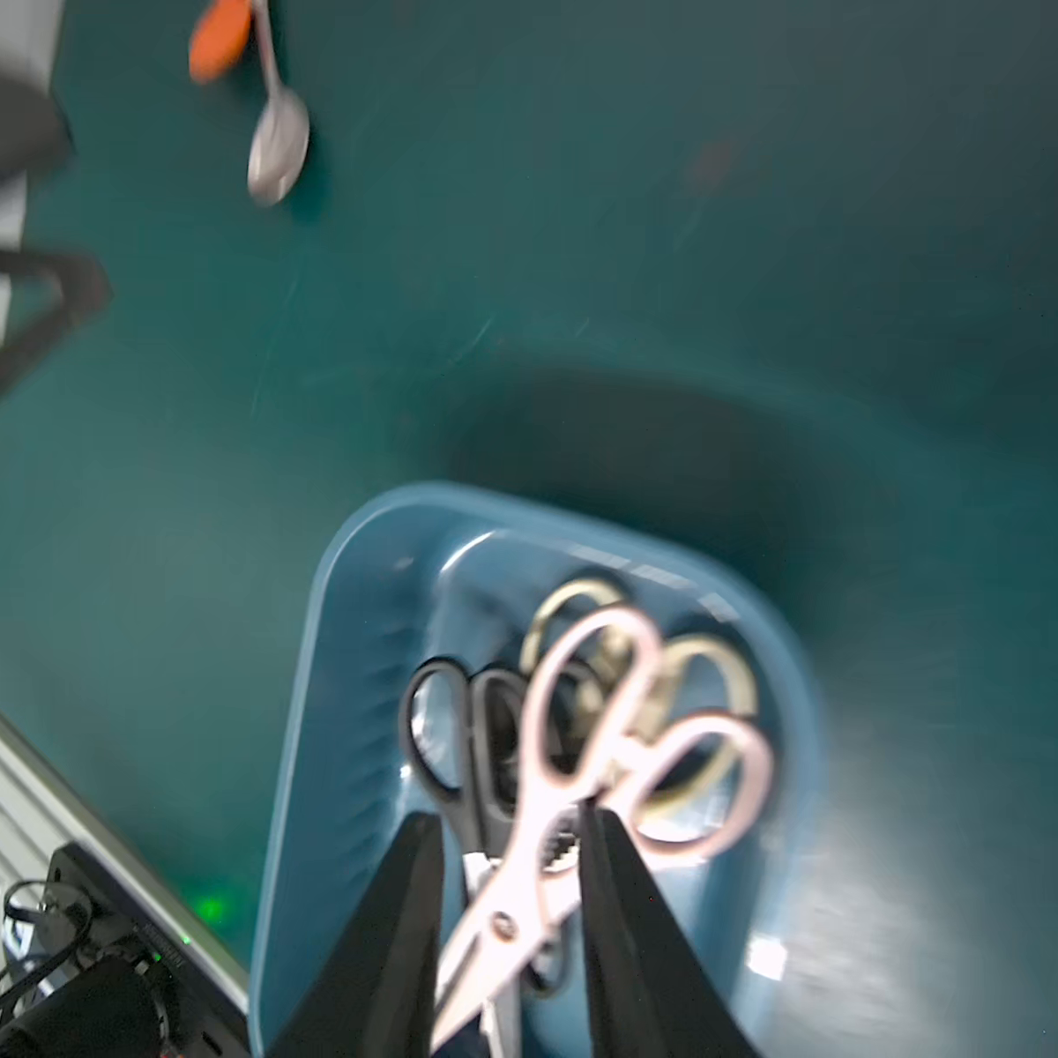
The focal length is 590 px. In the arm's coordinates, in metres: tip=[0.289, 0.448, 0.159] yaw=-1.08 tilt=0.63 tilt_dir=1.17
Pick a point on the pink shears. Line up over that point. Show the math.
Pink shears: at (601, 732)
Going straight down, the gripper lands at: (481, 862)
Error right in the image ≈ -0.006 m (measured parallel to the ground, though from here the point appears right of the landing spot)
Error up in the image ≈ -0.014 m (measured parallel to the ground, though from here the point appears above the landing spot)
Image right, in the arm's axes = (cos(yaw), sin(yaw)) = (cos(-1.08), sin(-1.08)) = (0.471, -0.882)
Image up, in the arm's axes = (-sin(yaw), cos(yaw)) = (0.882, 0.471)
Move = error right × image right + error up × image up = -0.006 × (0.471, -0.882) + (-0.014) × (0.882, 0.471) = (-0.015, -0.001) m
Target = tip + move = (0.289, 0.448) + (-0.015, -0.001) = (0.274, 0.447) m
Distance to move = √((-0.015)² + (-0.001)²) = 0.015 m
Lined up before the move (within 0.02 m)? 0.015 < 0.02, so yes
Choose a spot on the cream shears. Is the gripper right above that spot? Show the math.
Cream shears: at (710, 682)
Going straight down, the gripper lands at: (481, 862)
Error right in the image ≈ 0.026 m
Error up in the image ≈ 0.000 m
Image right, in the arm's axes = (cos(yaw), sin(yaw)) = (cos(-1.08), sin(-1.08)) = (0.471, -0.882)
Image up, in the arm's axes = (-sin(yaw), cos(yaw)) = (0.882, 0.471)
Move = error right × image right + error up × image up = 0.026 × (0.471, -0.882) + 0.000 × (0.882, 0.471) = (0.012, -0.023) m
Target = tip + move = (0.289, 0.448) + (0.012, -0.023) = (0.301, 0.425) m
Distance to move = √(0.012² + (-0.023)²) = 0.026 m
Lined up (within 0.02 m)? 0.026 ≥ 0.02, so no
